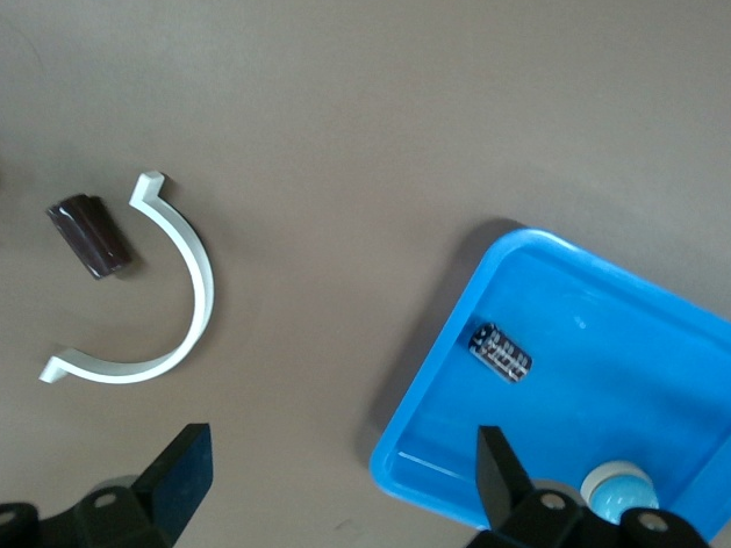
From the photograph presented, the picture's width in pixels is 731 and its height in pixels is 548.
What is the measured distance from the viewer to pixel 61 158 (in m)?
0.345

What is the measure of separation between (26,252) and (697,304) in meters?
0.563

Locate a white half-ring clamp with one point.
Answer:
(203, 294)

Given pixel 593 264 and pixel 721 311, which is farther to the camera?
pixel 721 311

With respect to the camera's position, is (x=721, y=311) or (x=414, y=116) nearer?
(x=414, y=116)

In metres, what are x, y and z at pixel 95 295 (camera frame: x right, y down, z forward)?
(-0.225, 0.018, 0.376)

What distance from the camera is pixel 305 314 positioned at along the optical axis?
381mm

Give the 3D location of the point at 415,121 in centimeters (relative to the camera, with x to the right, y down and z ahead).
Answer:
(3.8, -11.5, 33.9)

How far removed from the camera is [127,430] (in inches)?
16.25

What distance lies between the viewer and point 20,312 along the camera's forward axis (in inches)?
14.98

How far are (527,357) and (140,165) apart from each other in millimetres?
340

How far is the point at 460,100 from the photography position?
0.334m

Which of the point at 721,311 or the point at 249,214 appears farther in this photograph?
the point at 721,311

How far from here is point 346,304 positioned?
379 millimetres

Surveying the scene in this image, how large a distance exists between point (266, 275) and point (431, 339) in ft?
0.492

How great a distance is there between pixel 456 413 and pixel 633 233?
0.215 meters

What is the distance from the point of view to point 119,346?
389mm

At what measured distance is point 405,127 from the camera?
0.340 metres

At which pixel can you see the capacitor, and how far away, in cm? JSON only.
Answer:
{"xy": [499, 353], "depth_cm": 35.6}
